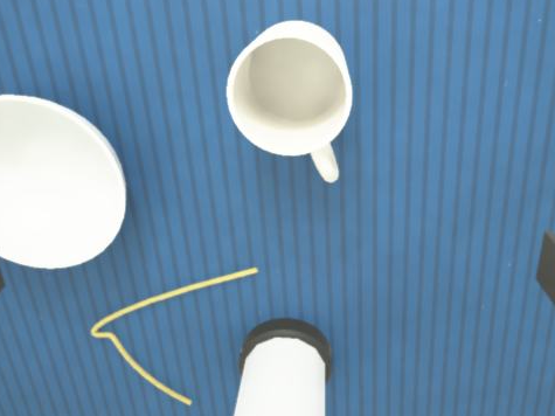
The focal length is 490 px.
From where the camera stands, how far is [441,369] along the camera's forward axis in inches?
19.37

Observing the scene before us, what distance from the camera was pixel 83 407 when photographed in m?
0.551

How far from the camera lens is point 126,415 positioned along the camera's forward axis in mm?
552

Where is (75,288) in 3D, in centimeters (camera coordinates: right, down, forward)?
(-18.6, 7.3, 48.5)

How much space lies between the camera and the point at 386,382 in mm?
505

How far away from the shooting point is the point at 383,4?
0.349m

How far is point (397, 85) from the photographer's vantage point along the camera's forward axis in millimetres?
374

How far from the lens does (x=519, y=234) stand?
0.420 m

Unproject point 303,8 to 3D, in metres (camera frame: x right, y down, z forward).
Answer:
(0.020, -0.148, 0.356)

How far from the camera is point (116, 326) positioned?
1.643ft

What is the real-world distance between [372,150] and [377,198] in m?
0.044

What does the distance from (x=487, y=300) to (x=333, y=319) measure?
146mm
